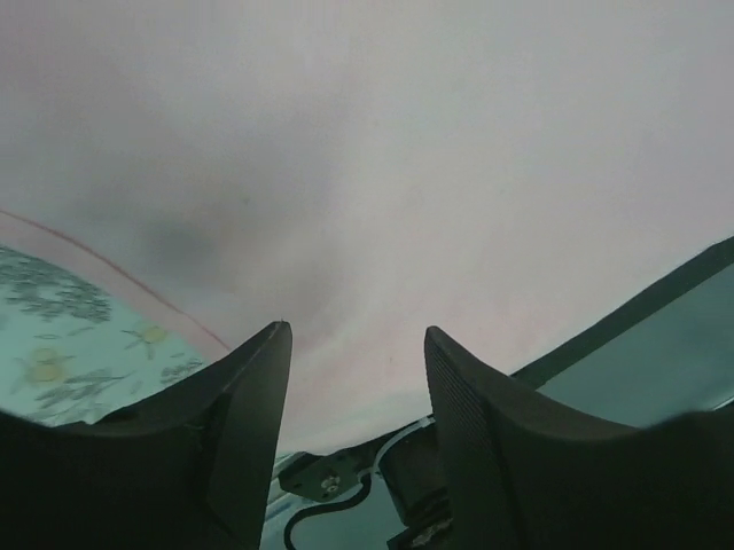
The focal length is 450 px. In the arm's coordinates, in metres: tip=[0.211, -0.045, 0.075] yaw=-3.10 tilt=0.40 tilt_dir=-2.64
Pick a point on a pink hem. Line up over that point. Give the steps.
Pink hem: pixel (21, 234)
Going straight down, the gripper lands at: (303, 231)
Offset right in the image ≈ -0.099 m
Offset up in the image ≈ 0.022 m
Image right, in the arm's axes = (cos(yaw), sin(yaw)) = (cos(-3.10), sin(-3.10)) = (-0.999, -0.042)
Image up, in the arm's axes = (-sin(yaw), cos(yaw)) = (0.042, -0.999)
Move = offset right · image right + offset up · image up = -0.099 · (-0.999, -0.042) + 0.022 · (0.042, -0.999) = (0.100, -0.018) m
New position = tip + move = (0.211, -0.045) + (0.100, -0.018) = (0.311, -0.063) m
Length of the move = √(0.100² + (-0.018)²) = 0.102 m
Lined up to begin with (within 0.02 m)? 0.102 ≥ 0.02, so no
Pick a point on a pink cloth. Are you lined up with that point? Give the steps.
Pink cloth: pixel (362, 172)
Going straight down, the gripper lands at: (303, 231)
Offset right in the image ≈ 0.027 m
Offset up in the image ≈ 0.024 m
Image right, in the arm's axes = (cos(yaw), sin(yaw)) = (cos(-3.10), sin(-3.10)) = (-0.999, -0.042)
Image up, in the arm's axes = (-sin(yaw), cos(yaw)) = (0.042, -0.999)
Move = offset right · image right + offset up · image up = 0.027 · (-0.999, -0.042) + 0.024 · (0.042, -0.999) = (-0.026, -0.025) m
New position = tip + move = (0.211, -0.045) + (-0.026, -0.025) = (0.185, -0.070) m
Length of the move = √((-0.026)² + (-0.025)²) = 0.036 m
Lined up (within 0.02 m)? 0.036 ≥ 0.02, so no
